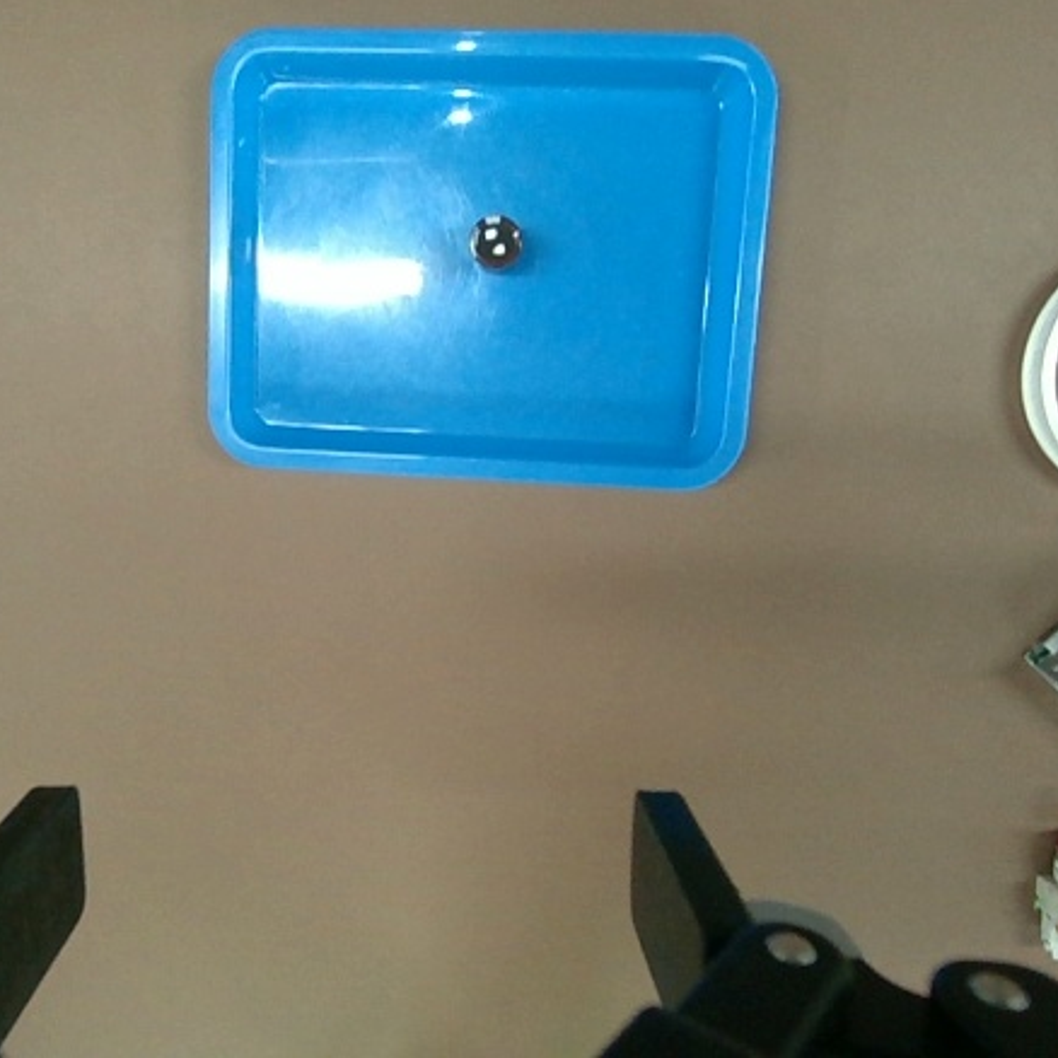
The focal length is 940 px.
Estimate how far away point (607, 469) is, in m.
0.58
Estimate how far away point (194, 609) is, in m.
0.64
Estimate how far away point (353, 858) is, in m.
0.66
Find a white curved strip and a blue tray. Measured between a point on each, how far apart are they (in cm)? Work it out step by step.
White curved strip: pixel (1039, 370), depth ≈ 55.8 cm
Blue tray: pixel (583, 358), depth ≈ 59.5 cm
Gap in the image plane ≈ 26.9 cm
Depth gap = 59.5 - 55.8 = 3.7 cm
Distance = √(gap in the image plane² + depth gap²) = √(26.9² + 3.7²) = 27.2 cm
